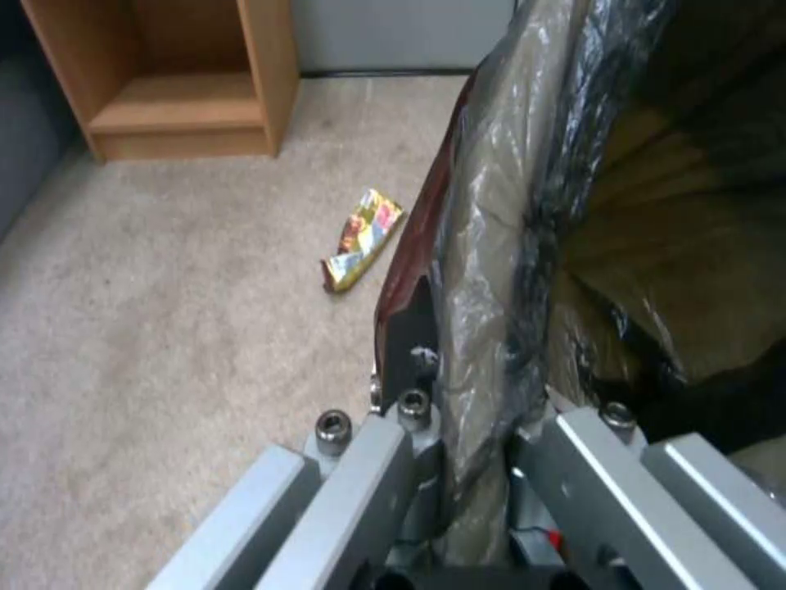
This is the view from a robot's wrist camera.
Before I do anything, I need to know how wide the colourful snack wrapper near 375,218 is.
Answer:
It's about 0.07 metres across.
